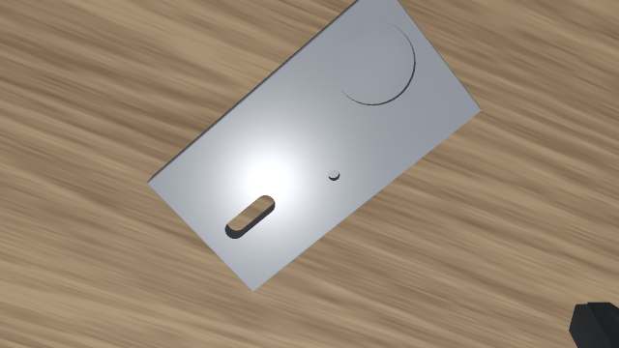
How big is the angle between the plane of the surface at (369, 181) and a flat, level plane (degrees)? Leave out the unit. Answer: 0
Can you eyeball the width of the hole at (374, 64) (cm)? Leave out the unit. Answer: 3.7
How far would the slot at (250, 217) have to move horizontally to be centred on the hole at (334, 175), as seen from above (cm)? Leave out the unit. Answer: 4.5
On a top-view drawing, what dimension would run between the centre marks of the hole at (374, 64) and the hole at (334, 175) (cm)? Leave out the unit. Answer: 5.4
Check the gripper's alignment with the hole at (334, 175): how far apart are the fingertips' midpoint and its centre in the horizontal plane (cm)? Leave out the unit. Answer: 3.4
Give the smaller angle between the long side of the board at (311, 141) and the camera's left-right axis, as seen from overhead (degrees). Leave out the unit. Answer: 40
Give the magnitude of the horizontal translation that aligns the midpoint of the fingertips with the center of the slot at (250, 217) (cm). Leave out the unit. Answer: 4.5
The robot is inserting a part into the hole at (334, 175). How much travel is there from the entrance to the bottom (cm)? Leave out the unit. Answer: 0.5
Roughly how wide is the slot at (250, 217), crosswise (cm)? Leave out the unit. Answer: 0.9
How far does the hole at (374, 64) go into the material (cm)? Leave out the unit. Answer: 0.4
